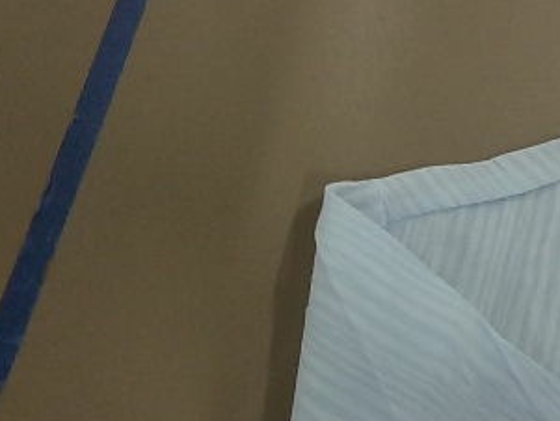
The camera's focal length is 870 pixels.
[request] how far is it the spot at pixel (216, 118) to the spot at pixel (103, 142)
Measure in centimeters. Reply in plain English.
[reply] Roughly 3.7 cm in a straight line.
[request] How far away from the viewer does the spot at pixel (114, 112) sit? Measure in centimeters. Reply in plain English.
[reply] 29.4 cm from the camera.
[request] i need the depth for the spot at pixel (391, 280)
Measure in centimeters. Reply in plain English.
[reply] Depth: 28.2 cm.
[request] How far back from the lens is the spot at pixel (103, 142)? Measure in centimeters. Reply in plain English.
[reply] About 29.0 cm from the camera.
[request] Find the distance between the spot at pixel (557, 198) and the camera. Measure in centimeters. Reply in plain English.
[reply] I'd estimate 29.4 cm.
[request] Could you estimate how far the spot at pixel (514, 67) is from the camera? Measure in centimeters. Reply in plain English.
[reply] 30.6 cm or so.
[request] What's the camera's distance to the spot at pixel (216, 118)? Measure in centimeters. Reply in plain English.
[reply] About 29.5 cm.
[request] Estimate the real-world distance between the spot at pixel (391, 280) and the spot at pixel (514, 67). Measure in centimeters. Reply in plain English.
[reply] Best guess: 9.2 cm.
